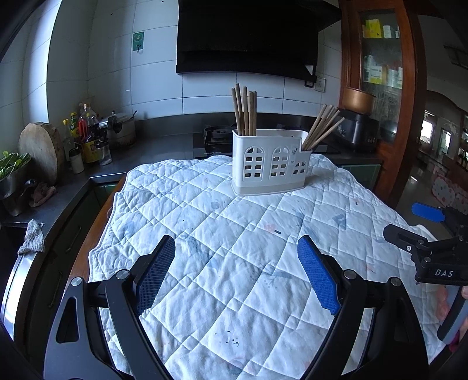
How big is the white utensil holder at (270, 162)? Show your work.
Real size ~ 15.6 cm
Edge pixels: (271, 129), (271, 193)
Size in pixels = 193 - 129 = 64 px
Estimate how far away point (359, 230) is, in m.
0.312
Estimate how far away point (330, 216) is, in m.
0.357
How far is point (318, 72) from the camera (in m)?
1.012
